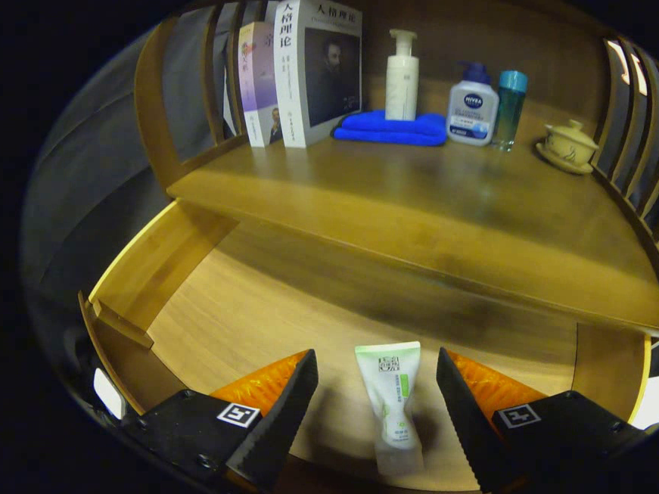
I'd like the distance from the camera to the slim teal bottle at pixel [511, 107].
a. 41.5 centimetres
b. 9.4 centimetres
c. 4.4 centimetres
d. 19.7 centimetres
d. 19.7 centimetres
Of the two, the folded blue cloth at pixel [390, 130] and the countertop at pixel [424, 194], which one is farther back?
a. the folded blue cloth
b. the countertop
a. the folded blue cloth
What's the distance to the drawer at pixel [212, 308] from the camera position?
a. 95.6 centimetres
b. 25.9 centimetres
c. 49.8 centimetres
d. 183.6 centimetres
b. 25.9 centimetres
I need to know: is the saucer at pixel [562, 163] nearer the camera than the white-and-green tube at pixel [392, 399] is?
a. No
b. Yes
a. No
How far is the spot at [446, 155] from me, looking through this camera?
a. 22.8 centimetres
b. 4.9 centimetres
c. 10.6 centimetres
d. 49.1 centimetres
a. 22.8 centimetres
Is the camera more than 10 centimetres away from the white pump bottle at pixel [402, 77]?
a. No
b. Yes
b. Yes
